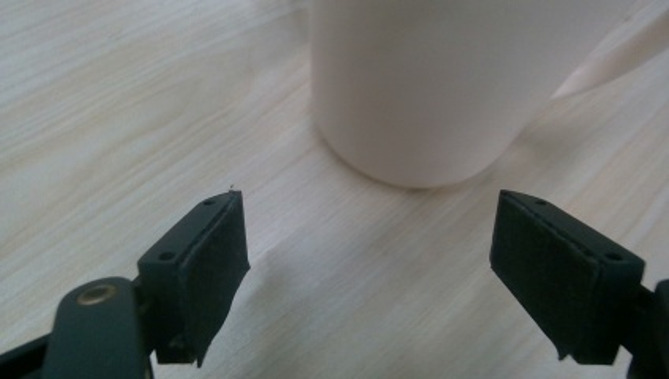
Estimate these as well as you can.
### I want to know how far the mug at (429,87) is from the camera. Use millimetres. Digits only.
84

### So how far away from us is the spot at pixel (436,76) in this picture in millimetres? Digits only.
81

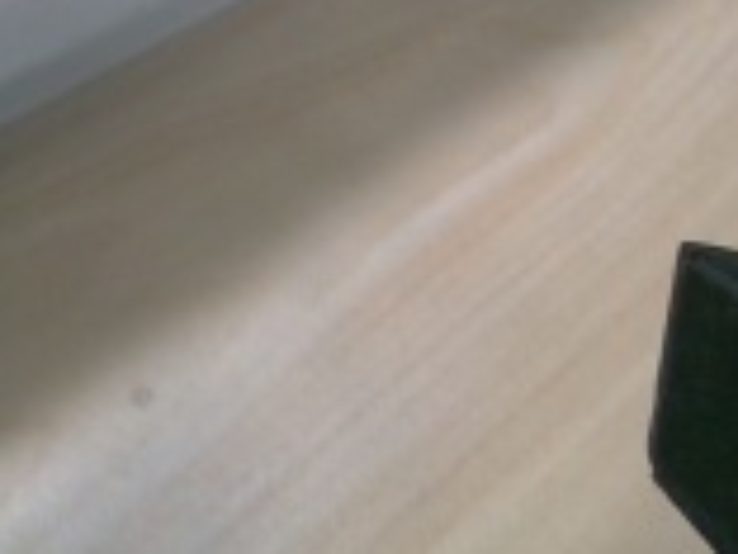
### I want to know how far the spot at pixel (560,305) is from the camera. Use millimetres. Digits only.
185

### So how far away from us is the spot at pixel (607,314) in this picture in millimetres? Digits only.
186

